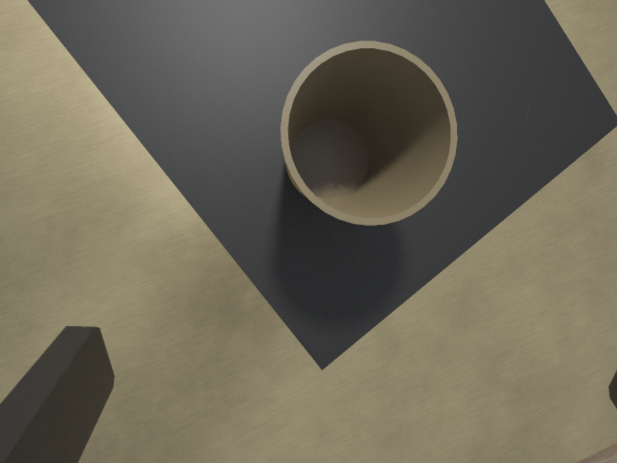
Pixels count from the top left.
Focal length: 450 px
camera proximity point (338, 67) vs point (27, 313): point (338, 67)
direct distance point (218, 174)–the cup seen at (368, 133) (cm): 9
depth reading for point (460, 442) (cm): 30
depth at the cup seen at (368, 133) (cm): 27
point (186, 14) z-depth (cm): 26
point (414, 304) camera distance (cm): 29
